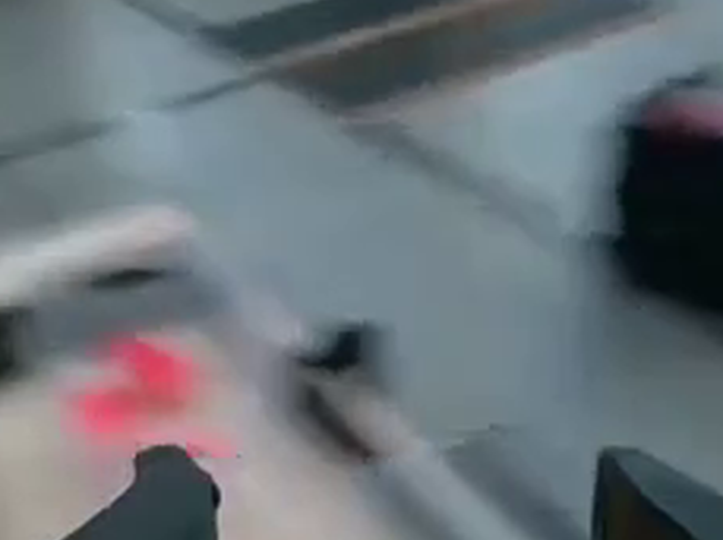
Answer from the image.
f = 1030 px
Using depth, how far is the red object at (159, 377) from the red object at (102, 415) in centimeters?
4.5cm.
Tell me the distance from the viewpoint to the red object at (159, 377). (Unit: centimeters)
67.7cm.
